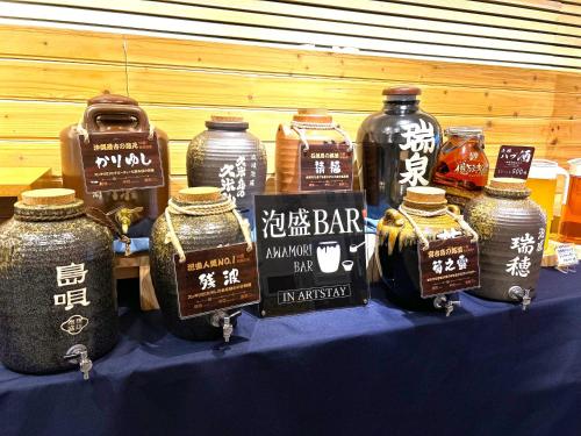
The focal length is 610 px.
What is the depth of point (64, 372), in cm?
116.4
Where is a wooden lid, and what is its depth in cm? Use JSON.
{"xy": [48, 197], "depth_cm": 114.3}
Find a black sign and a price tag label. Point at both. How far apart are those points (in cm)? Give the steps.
Black sign: at (310, 251), depth ≈ 141.5 cm
Price tag label: at (216, 280), depth ≈ 121.6 cm
Offset in the image plane ≈ 19.9 cm
Depth offset = 141.5 - 121.6 = 19.9 cm
Straight-line distance = sqrt(offset in the image plane^2 + depth offset^2) = sqrt(19.9^2 + 19.9^2) = 28.1 cm
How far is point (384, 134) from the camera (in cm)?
164.3
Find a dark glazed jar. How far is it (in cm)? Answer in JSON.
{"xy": [191, 242], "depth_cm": 121.6}
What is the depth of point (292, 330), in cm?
134.0
